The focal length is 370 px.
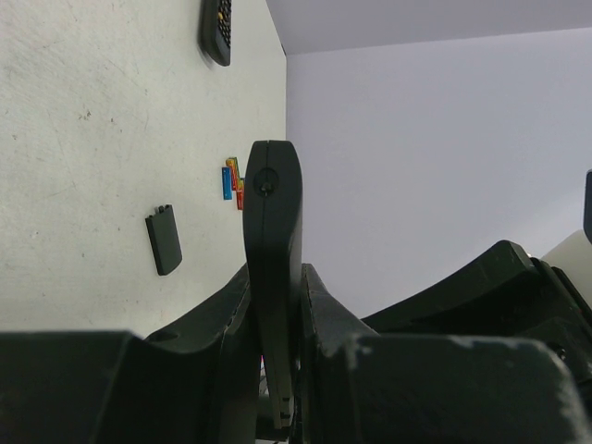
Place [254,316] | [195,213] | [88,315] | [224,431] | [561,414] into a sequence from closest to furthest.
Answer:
[561,414] < [224,431] < [254,316] < [88,315] < [195,213]

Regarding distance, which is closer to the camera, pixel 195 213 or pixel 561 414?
pixel 561 414

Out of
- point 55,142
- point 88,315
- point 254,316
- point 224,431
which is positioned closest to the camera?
point 224,431

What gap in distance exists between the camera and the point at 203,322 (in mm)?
83

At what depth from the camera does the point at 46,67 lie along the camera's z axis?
0.686ft

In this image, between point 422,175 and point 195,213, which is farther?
point 422,175

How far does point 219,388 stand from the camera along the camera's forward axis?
0.06 metres

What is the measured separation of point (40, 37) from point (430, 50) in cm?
87.4

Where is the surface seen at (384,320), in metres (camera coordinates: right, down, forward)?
(0.045, 0.048, 0.183)

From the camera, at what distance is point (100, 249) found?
250 mm

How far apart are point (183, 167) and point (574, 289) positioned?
1.088ft

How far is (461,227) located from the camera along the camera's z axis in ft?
2.65

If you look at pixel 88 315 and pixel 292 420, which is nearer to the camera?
pixel 292 420

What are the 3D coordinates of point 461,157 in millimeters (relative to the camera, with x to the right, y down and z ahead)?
(380, -156, 824)

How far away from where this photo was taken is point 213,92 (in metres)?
0.45

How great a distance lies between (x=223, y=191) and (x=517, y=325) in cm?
38.1

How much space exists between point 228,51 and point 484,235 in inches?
25.80

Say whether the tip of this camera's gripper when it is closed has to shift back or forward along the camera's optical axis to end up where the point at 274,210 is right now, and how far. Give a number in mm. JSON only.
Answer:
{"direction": "back", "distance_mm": 72}

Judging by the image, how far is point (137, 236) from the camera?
0.29 meters

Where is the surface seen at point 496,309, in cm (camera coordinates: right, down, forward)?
(9.5, 3.9, 16.9)

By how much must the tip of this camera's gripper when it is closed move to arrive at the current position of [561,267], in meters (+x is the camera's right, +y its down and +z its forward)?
(0.130, 0.002, 0.018)

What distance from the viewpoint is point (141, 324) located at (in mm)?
296

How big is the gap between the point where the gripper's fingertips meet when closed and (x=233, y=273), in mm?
373

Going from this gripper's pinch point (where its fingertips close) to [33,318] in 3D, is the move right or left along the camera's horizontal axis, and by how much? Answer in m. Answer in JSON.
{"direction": "left", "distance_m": 0.138}

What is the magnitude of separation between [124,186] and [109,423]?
27.5 cm

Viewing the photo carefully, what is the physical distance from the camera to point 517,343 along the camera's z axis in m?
0.03

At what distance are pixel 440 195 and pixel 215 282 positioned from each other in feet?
1.92
